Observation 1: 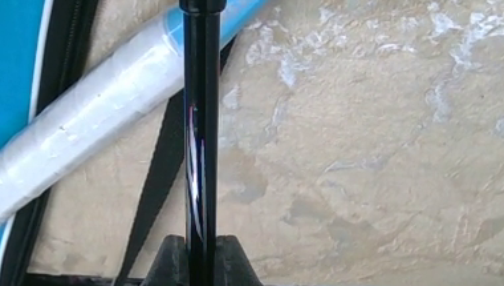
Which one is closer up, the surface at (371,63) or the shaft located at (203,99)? The shaft located at (203,99).
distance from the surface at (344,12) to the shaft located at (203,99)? ~107 millimetres.
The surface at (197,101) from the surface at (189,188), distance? ~20 millimetres.
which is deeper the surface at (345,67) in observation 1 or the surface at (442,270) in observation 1 The surface at (442,270) in observation 1.
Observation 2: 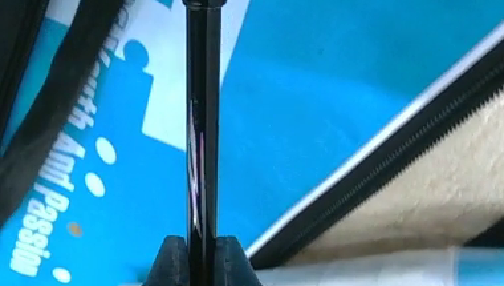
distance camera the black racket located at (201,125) ~117 millimetres.
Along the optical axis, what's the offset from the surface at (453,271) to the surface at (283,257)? ~51 millimetres.
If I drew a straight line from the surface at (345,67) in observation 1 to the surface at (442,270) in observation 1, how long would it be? ~105 millimetres.
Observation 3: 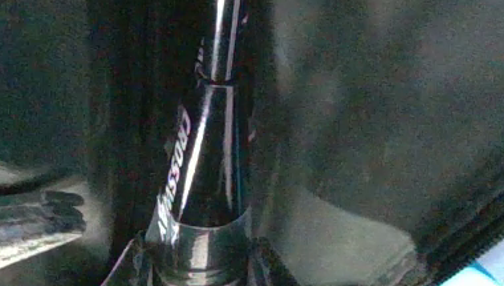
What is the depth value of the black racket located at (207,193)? ~121 millimetres.
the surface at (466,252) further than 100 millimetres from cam Yes.
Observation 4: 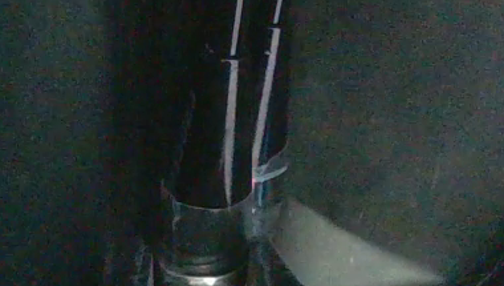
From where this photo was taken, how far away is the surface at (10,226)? ~99 millimetres.
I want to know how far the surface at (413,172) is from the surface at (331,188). ~24 millimetres.
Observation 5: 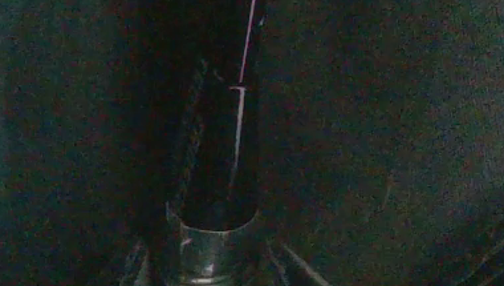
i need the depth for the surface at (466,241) ~115 millimetres.
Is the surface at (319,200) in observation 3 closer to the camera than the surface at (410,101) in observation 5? No.
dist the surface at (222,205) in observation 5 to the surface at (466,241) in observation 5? ~49 millimetres.
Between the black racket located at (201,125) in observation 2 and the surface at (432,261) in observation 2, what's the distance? ~114 millimetres.
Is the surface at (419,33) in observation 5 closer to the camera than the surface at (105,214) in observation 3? Yes.
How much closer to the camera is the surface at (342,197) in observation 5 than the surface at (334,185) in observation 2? 71 millimetres.
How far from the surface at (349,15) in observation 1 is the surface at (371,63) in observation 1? ~19 millimetres.
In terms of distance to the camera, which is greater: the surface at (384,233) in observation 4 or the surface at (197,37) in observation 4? The surface at (384,233) in observation 4.
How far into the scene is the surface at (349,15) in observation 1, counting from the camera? ~205 millimetres.
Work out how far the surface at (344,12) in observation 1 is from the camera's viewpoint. ~205 millimetres.
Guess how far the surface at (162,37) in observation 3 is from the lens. ~122 millimetres.
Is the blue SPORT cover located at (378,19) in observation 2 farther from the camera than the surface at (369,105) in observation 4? Yes.
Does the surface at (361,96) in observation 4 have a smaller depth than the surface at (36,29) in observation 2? Yes.
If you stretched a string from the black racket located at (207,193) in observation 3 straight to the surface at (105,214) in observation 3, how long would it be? ~28 millimetres.
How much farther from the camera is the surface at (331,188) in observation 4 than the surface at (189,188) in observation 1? 33 millimetres.
